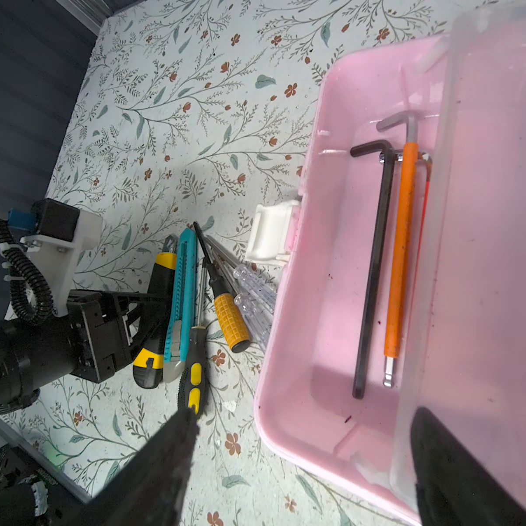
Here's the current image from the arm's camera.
> If you guide a person sharing the camera's view toward the black hex key at pixel (374, 273) by clock directions, with 12 straight ahead, is it closer to 9 o'clock or 3 o'clock?
3 o'clock
> If a cloth were dragged sideways across the view toward the left, which would be the final one it met, the black hex key at pixel (374, 273) or the white latch at pixel (271, 237)?
The white latch
